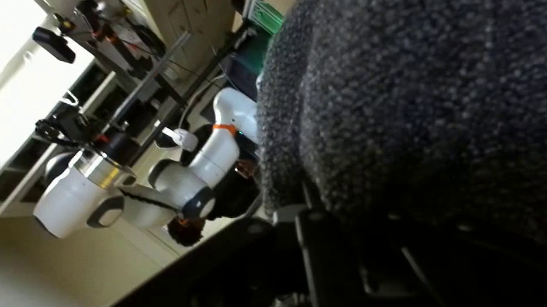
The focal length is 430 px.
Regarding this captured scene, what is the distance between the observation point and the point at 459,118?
11.4 cm

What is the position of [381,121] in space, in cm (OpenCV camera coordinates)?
(3.0, -0.9, 11.9)

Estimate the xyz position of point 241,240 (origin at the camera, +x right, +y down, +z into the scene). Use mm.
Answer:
(-9, 23, 113)

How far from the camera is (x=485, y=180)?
12.0 centimetres

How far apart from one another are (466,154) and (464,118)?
0.011m

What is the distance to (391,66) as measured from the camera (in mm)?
117

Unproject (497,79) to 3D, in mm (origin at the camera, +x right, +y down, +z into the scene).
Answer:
(57, -19, 112)

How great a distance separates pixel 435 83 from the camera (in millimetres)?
115

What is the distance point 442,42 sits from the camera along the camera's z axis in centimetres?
11.3

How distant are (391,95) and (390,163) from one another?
1.9 cm

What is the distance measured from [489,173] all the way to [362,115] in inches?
1.47

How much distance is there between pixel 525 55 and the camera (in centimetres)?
11.1

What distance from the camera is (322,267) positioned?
0.315 feet

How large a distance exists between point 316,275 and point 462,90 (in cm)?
6.2

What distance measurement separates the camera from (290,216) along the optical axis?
13.3 cm

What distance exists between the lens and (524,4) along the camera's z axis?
4.33 inches

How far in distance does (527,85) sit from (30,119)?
8.151ft
